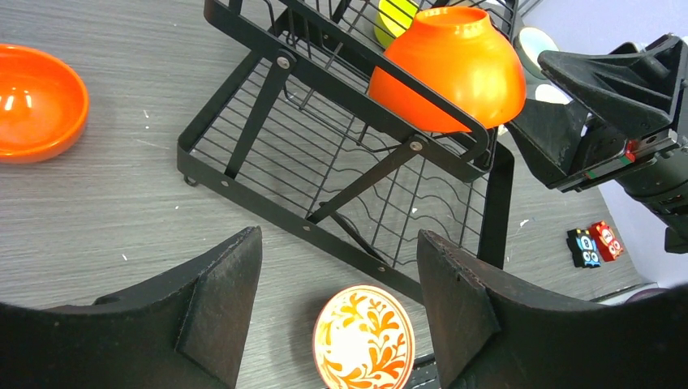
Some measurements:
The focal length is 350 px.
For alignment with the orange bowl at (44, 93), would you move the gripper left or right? Left.
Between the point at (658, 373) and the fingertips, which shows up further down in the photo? The point at (658, 373).
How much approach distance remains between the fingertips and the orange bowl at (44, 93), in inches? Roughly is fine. 8 inches.
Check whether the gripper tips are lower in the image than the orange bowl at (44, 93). Yes.
